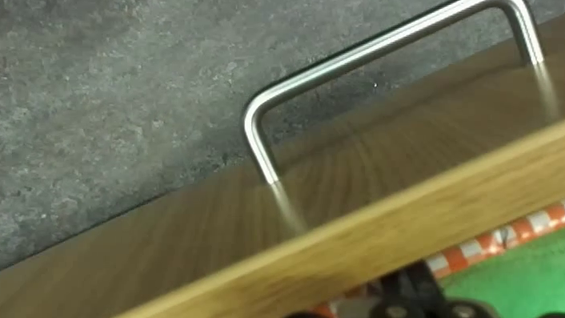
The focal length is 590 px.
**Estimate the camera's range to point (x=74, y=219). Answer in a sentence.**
The distance from the camera to point (x=74, y=219) is 101.4 cm.

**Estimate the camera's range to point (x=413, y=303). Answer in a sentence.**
The distance from the camera to point (x=413, y=303) is 13.0 cm.

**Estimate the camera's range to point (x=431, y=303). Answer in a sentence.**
The distance from the camera to point (x=431, y=303) is 13.3 cm.

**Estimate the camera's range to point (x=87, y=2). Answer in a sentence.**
The distance from the camera to point (x=87, y=2) is 95.2 cm.

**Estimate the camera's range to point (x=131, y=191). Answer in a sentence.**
The distance from the camera to point (x=131, y=191) is 100.6 cm.

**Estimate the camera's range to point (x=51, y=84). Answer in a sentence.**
The distance from the camera to point (x=51, y=84) is 97.4 cm.

